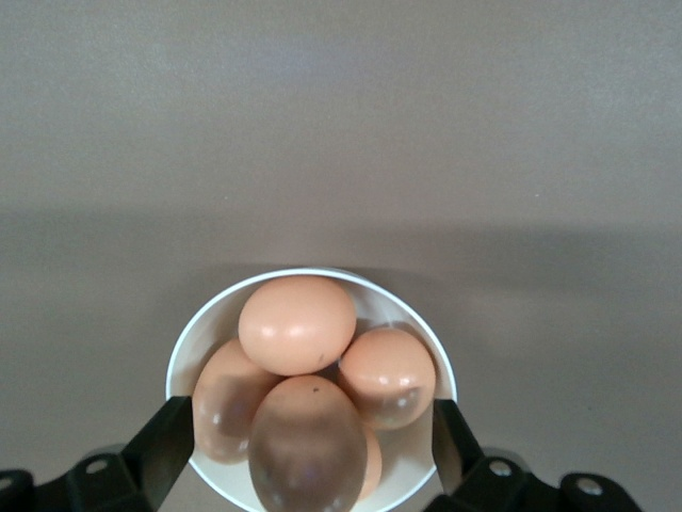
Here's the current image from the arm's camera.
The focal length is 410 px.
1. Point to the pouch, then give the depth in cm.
I can't spot any pouch.
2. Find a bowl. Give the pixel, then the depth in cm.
(203, 331), 17 cm
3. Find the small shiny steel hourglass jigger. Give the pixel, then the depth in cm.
I'd need a view that shows the small shiny steel hourglass jigger, and this one doesn't.
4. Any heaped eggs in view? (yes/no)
Yes
